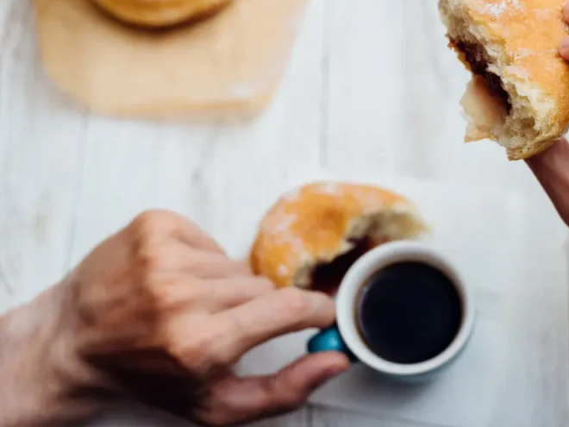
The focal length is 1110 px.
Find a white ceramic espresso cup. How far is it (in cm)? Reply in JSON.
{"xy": [350, 310], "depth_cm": 54.5}
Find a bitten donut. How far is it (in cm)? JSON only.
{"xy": [511, 54], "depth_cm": 46.9}
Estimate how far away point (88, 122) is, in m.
0.633
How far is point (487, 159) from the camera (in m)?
0.615
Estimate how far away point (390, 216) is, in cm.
57.6
